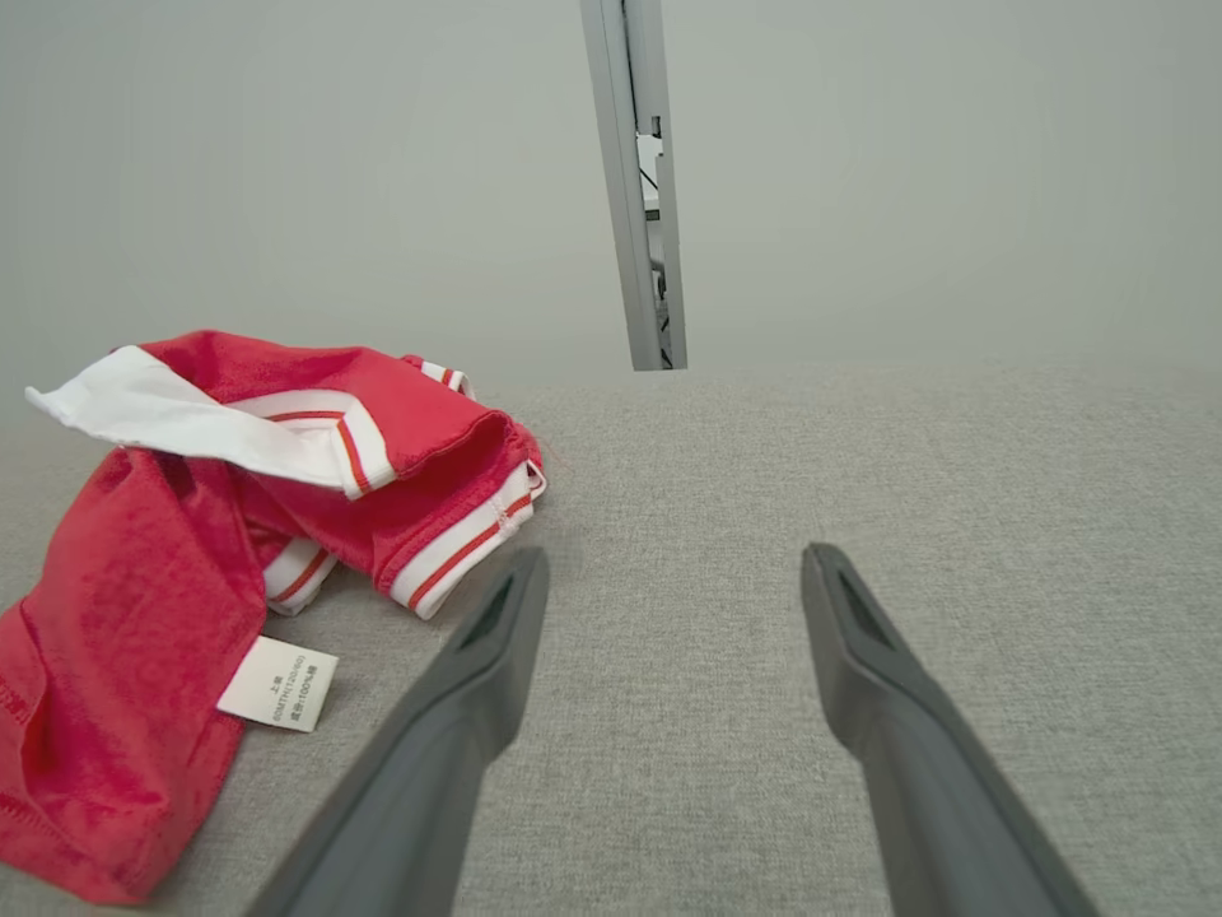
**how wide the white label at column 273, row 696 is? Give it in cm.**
2.9 cm

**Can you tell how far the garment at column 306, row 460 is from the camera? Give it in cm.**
21.4 cm

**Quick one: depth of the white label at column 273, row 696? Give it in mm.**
201 mm

